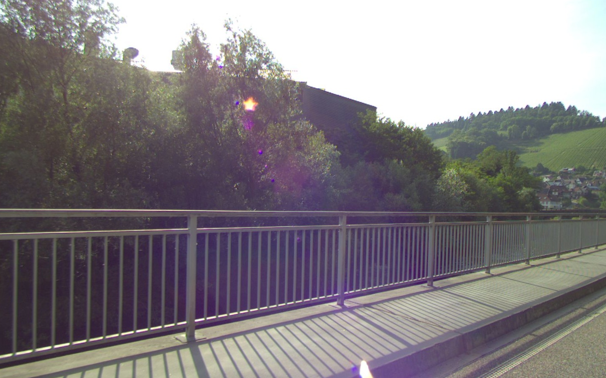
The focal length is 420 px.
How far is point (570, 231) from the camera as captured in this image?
1234cm

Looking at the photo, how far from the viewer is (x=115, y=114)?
52.4ft

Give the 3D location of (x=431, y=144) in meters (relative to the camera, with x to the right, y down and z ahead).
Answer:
(16.33, -5.38, 54.21)

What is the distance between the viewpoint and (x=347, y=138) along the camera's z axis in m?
46.7

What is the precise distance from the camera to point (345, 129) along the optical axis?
55761 mm

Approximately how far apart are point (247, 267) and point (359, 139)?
24431 mm

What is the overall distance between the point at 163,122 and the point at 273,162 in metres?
11.2

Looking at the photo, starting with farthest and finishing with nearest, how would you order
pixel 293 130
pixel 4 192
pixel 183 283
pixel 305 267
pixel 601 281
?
pixel 305 267 → pixel 293 130 → pixel 183 283 → pixel 4 192 → pixel 601 281

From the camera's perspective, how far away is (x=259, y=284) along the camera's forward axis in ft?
93.8

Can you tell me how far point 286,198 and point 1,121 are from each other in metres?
14.4

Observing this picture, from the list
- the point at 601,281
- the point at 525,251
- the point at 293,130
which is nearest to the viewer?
the point at 601,281

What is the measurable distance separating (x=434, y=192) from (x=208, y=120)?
2758 cm

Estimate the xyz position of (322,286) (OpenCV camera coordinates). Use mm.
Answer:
(1350, 6486, 28587)

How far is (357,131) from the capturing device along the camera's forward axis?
4622 centimetres

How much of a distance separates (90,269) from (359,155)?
3096 cm

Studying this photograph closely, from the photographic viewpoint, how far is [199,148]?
26.5 m

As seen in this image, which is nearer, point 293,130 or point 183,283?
point 183,283

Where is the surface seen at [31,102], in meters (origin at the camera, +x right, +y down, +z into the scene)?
(-11.00, -3.37, 16.54)

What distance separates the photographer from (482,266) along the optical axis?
8.24m

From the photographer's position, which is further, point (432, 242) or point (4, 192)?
point (4, 192)

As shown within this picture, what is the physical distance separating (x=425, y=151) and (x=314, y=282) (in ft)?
101

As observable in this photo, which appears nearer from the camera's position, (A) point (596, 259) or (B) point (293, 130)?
(A) point (596, 259)

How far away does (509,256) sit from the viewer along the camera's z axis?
9.11 metres
